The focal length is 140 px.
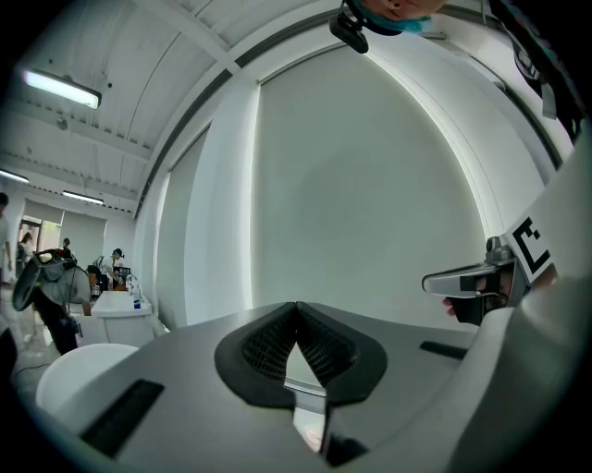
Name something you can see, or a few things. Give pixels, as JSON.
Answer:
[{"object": "wall", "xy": [370, 186]}]

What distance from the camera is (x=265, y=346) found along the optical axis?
7.1 cm

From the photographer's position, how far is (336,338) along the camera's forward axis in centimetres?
6.3

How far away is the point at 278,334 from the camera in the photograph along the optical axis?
0.272 ft

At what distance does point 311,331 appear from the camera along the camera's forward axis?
0.083 m
